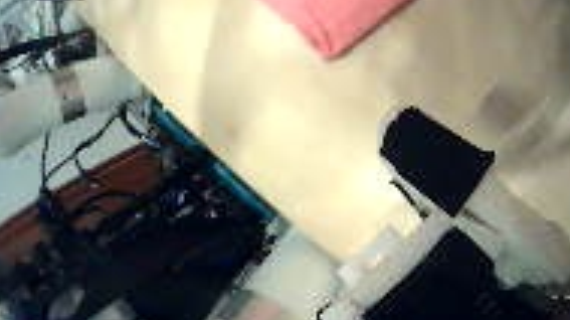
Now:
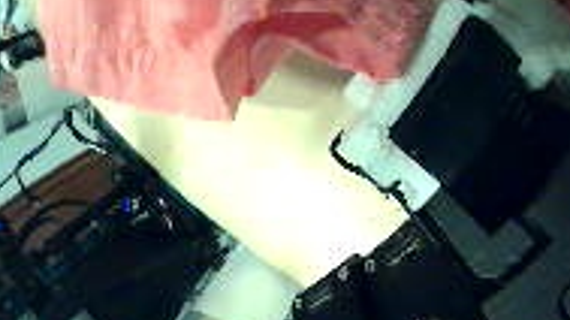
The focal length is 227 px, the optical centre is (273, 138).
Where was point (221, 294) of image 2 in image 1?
[274, 272]
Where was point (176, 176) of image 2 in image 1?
[237, 160]
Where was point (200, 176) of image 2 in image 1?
[262, 158]
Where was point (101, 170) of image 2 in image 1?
[143, 168]
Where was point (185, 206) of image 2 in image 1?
[236, 195]
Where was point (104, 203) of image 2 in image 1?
[160, 188]
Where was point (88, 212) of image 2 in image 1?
[145, 196]
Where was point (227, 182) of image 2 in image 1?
[289, 162]
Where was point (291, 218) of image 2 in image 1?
[348, 196]
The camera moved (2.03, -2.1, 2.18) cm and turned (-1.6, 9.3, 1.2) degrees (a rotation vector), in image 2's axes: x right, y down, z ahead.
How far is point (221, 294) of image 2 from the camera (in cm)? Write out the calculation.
Match in image 1: (274, 272)
Lens distortion: too large to triangulate
Estimated depth ≈ 19.9 cm
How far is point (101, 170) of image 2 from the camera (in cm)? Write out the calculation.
Match in image 1: (143, 168)
Lens distortion: too large to triangulate
Estimated depth ≈ 137.6 cm
